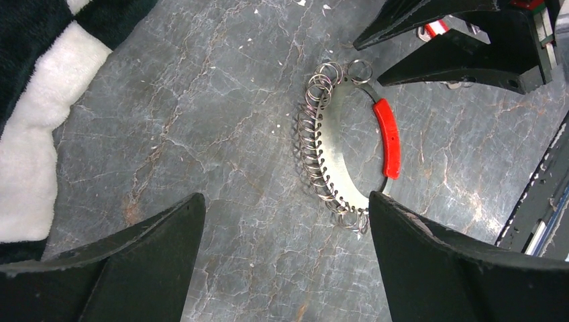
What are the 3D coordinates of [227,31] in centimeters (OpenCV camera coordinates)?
(-5.2, -10.8, 24.1)

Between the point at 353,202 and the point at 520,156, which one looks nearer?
the point at 353,202

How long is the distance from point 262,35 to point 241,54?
0.026 metres

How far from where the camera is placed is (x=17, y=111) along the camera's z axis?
159 mm

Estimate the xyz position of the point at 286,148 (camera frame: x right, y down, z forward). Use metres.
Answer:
(-0.002, -0.012, 0.257)

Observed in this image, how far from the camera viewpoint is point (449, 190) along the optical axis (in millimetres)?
321

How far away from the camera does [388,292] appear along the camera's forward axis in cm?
12.0

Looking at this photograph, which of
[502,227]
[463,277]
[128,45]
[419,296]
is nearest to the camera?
[463,277]

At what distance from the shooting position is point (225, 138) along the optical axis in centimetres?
23.9

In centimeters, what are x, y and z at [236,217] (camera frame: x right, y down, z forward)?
(-4.4, 4.6, 24.2)

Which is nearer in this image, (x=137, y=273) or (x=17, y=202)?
(x=137, y=273)

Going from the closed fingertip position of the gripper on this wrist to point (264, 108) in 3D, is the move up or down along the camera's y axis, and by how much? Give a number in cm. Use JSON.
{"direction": "up", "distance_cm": 6.5}

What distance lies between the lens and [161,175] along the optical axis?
222 mm

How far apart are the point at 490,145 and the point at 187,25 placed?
13.94 inches

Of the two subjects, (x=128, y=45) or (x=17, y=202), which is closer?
(x=17, y=202)

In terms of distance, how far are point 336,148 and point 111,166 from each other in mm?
186

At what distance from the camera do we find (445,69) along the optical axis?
0.232m

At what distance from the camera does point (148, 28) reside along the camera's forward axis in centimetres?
22.0

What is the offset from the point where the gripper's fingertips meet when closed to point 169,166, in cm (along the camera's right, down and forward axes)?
(-9.1, -1.5, 7.5)

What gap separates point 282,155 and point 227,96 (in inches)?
2.67

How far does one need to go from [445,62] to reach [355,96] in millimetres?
80

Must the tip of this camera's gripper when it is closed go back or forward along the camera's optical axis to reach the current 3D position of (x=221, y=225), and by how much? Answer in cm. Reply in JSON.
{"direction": "forward", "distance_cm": 8.8}

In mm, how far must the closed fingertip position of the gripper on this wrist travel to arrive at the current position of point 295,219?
115

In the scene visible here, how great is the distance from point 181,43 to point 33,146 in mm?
122

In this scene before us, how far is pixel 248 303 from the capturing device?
244mm

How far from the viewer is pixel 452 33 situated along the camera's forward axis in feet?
0.821

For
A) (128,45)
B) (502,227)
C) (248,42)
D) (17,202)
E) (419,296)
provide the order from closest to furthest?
(419,296)
(17,202)
(128,45)
(248,42)
(502,227)
